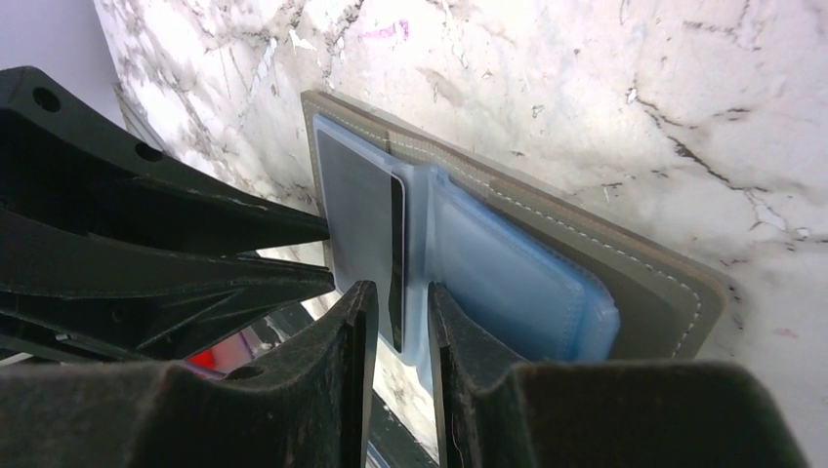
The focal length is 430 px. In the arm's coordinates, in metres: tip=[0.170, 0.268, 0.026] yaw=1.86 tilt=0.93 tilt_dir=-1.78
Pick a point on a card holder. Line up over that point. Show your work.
Card holder: pixel (533, 297)
Spot straight below the gripper: (410, 285)
Offset right in the picture ≈ 0.051 m
Offset up in the picture ≈ 0.023 m (measured in the arm's xy plane; from this camera angle, the point appears below the landing spot)
Picture right, in the arm's axes = (cos(yaw), sin(yaw)) = (cos(1.86), sin(1.86)) = (-0.285, 0.958)
Picture up, in the arm's axes = (-sin(yaw), cos(yaw)) = (-0.958, -0.285)
Move = offset right × picture right + offset up × picture up = 0.051 × (-0.285, 0.958) + 0.023 × (-0.958, -0.285) = (-0.037, 0.042) m
Goal = tip + move = (0.170, 0.268) + (-0.037, 0.042) = (0.133, 0.310) m
Distance to move = √((-0.037)² + 0.042²) = 0.056 m
Already lined up (within 0.02 m)? 0.056 ≥ 0.02, so no
